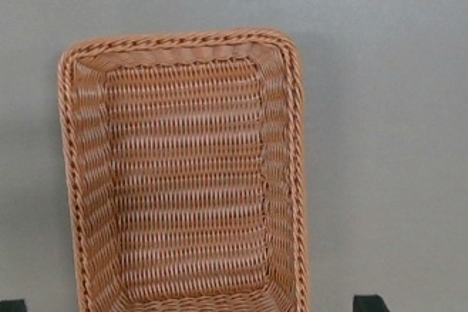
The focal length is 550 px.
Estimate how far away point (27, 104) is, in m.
0.61
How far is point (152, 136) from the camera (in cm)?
61.4
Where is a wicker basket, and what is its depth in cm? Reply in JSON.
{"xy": [182, 126], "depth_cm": 61.3}
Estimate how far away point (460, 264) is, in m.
0.64
